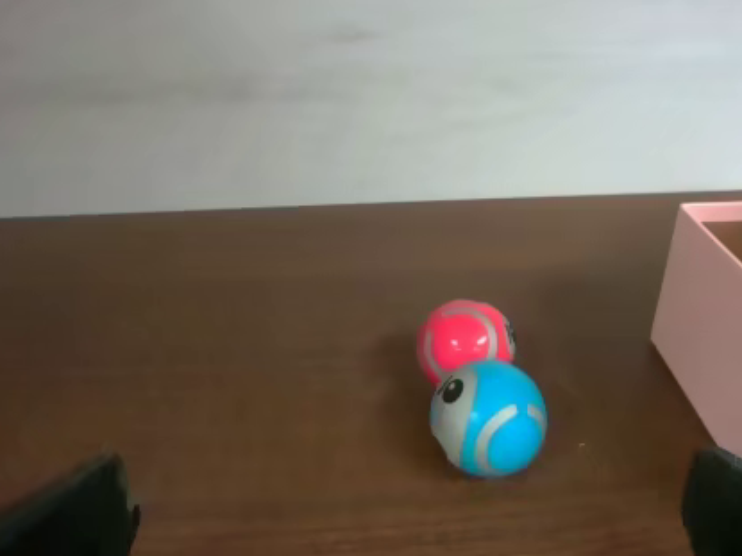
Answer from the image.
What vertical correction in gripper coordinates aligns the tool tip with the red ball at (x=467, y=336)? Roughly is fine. The up/down move of the end effector in its own frame that lines it up with the red ball at (x=467, y=336) is 10 cm down.
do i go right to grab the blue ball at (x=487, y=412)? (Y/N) Y.
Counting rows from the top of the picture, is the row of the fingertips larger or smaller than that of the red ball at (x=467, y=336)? The row number is larger for the fingertips.
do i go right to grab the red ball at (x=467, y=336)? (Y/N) Y.
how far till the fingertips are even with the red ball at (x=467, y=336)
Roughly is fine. Projected onto the approach axis, the distance from the fingertips to the red ball at (x=467, y=336) comes to 21 cm.
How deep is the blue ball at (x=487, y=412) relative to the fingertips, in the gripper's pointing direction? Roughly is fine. The fingertips would draw level with the blue ball at (x=487, y=412) after a forward move of 15 cm.
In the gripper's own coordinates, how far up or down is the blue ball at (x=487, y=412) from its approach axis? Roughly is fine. The gripper's vertical error to the blue ball at (x=487, y=412), expressed in its own frame, is 11 cm down.
